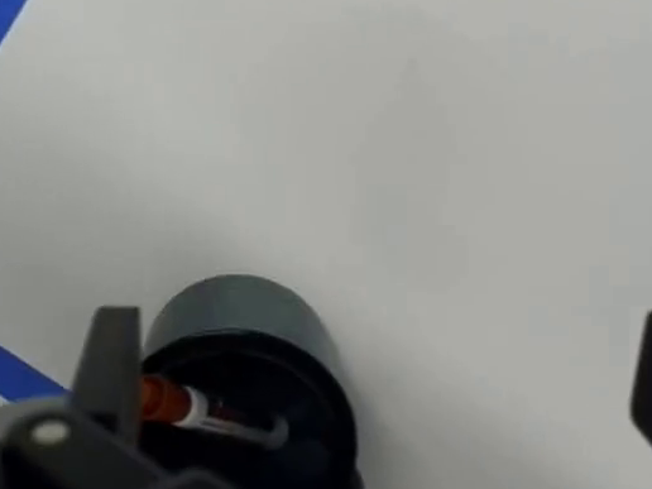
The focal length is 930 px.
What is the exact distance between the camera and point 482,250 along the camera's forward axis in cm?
46.2

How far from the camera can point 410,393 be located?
0.481m

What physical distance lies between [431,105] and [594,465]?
8.06 inches

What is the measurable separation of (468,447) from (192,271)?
169 mm

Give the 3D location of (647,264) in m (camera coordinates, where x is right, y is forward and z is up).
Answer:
(0.152, 0.467, -0.010)

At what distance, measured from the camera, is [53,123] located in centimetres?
43.5

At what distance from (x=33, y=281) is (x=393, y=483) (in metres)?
0.215

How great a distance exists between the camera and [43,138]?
0.437 m

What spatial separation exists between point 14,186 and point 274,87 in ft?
0.449

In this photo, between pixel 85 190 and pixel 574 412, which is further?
pixel 574 412

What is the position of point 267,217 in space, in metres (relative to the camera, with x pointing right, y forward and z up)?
(-0.029, 0.453, 0.013)

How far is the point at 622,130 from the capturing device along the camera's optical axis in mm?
449

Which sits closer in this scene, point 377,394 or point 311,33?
point 311,33

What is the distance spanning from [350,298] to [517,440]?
0.114 metres

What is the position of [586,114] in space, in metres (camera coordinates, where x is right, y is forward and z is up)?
(0.119, 0.446, 0.060)

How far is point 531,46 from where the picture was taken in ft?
1.432

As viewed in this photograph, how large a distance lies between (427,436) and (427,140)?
0.503 feet

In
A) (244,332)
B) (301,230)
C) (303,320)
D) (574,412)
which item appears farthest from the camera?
(574,412)

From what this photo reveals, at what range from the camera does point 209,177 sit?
446 mm

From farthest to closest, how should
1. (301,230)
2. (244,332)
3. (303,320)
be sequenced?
(301,230)
(303,320)
(244,332)

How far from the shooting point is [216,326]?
37.4cm

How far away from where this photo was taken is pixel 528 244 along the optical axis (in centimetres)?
46.2
